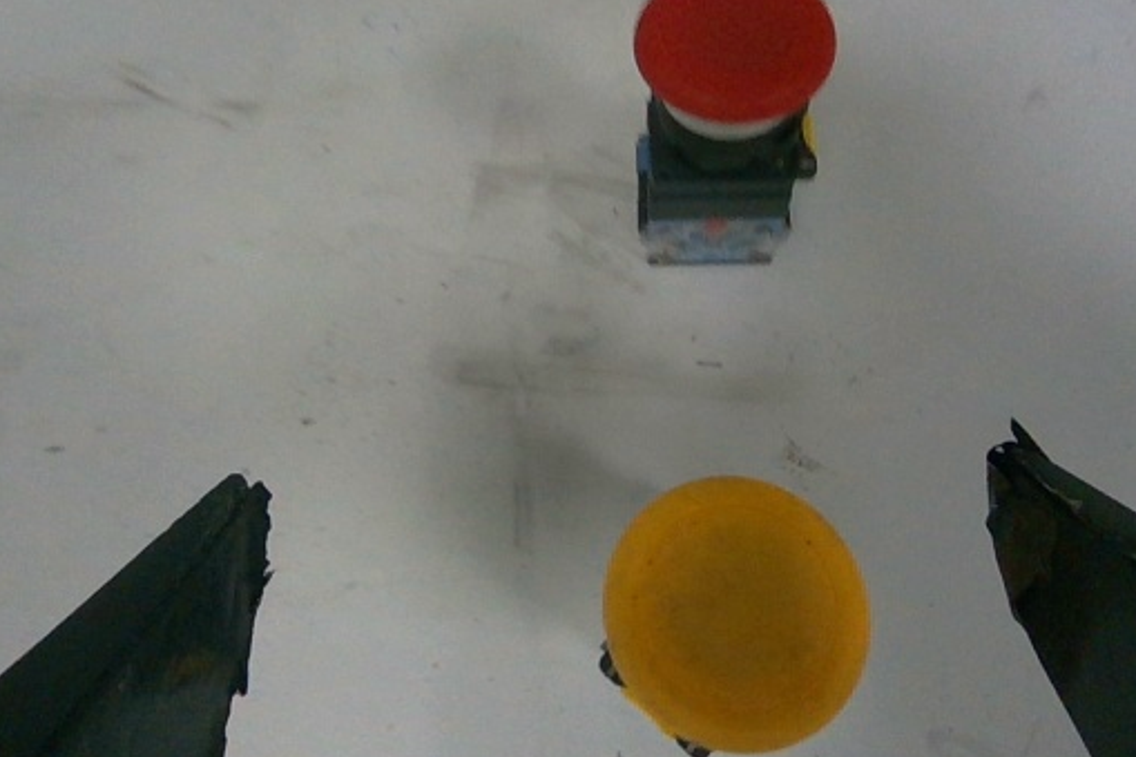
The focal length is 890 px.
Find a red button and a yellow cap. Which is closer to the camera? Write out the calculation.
Red button: pixel (730, 101), depth: about 16.4 cm
Yellow cap: pixel (737, 615), depth: about 12.7 cm
Comparison: 12.7 < 16.4
Closer to the camera: yellow cap
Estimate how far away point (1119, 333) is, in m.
0.212
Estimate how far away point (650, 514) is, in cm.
13.7
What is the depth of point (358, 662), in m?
0.202
